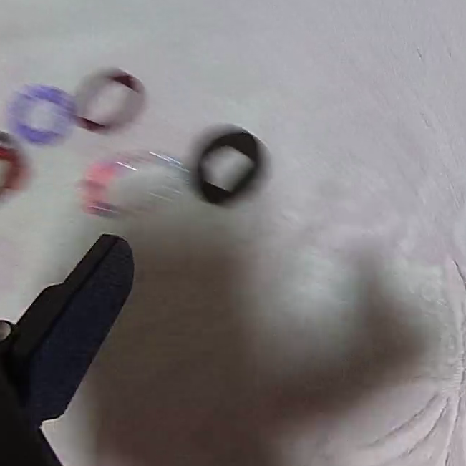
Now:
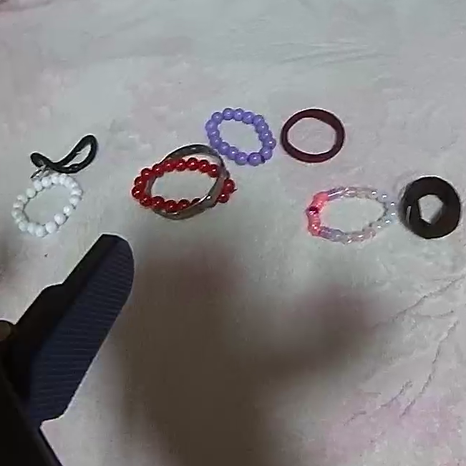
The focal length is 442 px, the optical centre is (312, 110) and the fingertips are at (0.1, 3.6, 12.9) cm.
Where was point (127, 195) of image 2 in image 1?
out of view
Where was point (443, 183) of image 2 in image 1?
[243, 133]
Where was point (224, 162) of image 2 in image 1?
[20, 145]
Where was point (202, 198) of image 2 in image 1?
out of view
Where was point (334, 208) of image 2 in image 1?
[118, 181]
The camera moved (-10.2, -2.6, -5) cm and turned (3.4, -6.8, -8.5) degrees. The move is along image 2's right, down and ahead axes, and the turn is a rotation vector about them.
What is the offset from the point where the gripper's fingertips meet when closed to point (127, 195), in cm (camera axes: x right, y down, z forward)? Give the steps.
In image 1: out of view, so can't triangulate
Depth by eye ≈ 30.0 cm
Right of the camera ≈ -13.5 cm
Down from the camera ≈ 6.3 cm
Offset = (right, down, depth) - fingertips = (-13.5, 6.3, 30.0) - (0.1, 3.6, 12.9) = (-13.6, 2.7, 17.1) cm
If I closed now, would that point be between the fingertips? no
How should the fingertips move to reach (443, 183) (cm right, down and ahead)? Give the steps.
In image 1: (243, 133)
Lens distortion: small
With the camera's turn undone = (243, 133) rotated by (-3.4, 6.8, 8.5) degrees = (291, 152)
Shift in x = 291 - 443 = -152 px
Pixels from centre = 291 - 312 = -21 px
Depth = (focal length · move right - pixels from centre · move ahead) / shift = (442 · (-10.2) - (-21) · (-5)) / (-152) = (-4508.4 - 105) / (-152) = -4613.4 / (-152) = 30.4 cm
Right of the camera ≈ 9.4 cm
Down from the camera ≈ 5.3 cm
Offset = (right, down, depth) - fingertips = (9.4, 5.3, 30.4) - (0.1, 3.6, 12.9) = (9.3, 1.7, 17.5) cm
If I closed now, would that point be between the fingertips? no
